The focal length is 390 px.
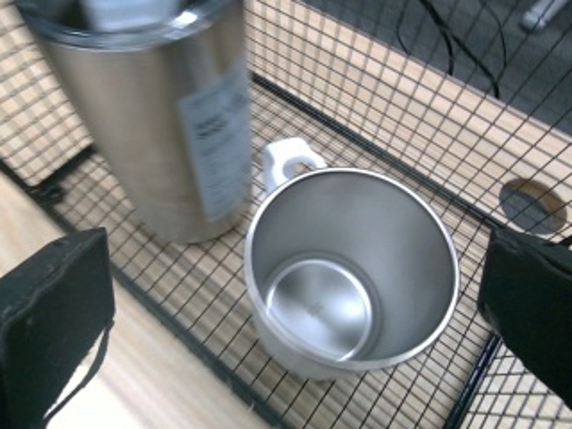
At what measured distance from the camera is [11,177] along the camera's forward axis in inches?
9.77

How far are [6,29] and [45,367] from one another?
1.479ft

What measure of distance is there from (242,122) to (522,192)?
246 millimetres

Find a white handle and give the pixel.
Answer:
(288, 161)

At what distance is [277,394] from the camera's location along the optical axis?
234mm

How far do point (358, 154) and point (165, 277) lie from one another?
178mm

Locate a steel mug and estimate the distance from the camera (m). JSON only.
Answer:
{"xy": [351, 269], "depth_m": 0.245}

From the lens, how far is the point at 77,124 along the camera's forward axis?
320mm

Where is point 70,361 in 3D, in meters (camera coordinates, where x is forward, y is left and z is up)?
(0.068, 0.039, -0.027)

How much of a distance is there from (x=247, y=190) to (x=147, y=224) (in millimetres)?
70

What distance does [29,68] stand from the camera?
13.62 inches

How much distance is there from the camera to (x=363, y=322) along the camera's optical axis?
0.24 m

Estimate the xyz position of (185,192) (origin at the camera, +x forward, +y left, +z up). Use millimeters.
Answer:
(203, 54, 12)

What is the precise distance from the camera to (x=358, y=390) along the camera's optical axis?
0.24 m

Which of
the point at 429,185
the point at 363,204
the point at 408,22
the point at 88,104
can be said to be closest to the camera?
the point at 88,104

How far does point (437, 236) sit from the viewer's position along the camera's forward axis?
0.17m

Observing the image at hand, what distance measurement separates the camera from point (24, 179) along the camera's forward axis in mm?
274

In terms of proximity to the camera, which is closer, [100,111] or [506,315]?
[506,315]

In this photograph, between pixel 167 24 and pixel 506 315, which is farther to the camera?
pixel 167 24
